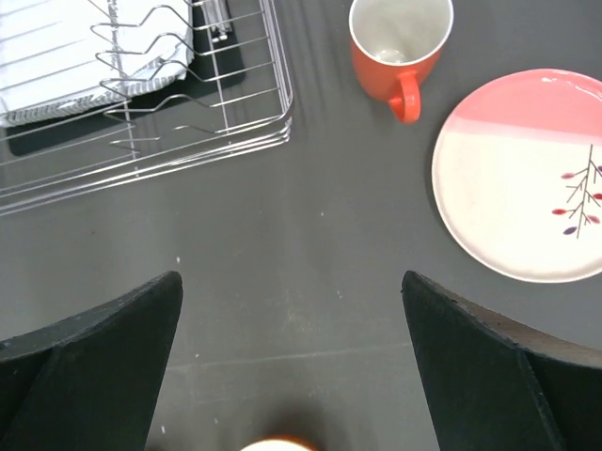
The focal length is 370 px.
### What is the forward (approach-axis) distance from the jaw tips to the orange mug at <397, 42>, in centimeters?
30.3 cm

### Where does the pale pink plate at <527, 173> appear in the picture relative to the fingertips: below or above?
above

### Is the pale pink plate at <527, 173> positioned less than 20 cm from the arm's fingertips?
no

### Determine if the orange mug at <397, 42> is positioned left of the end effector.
no

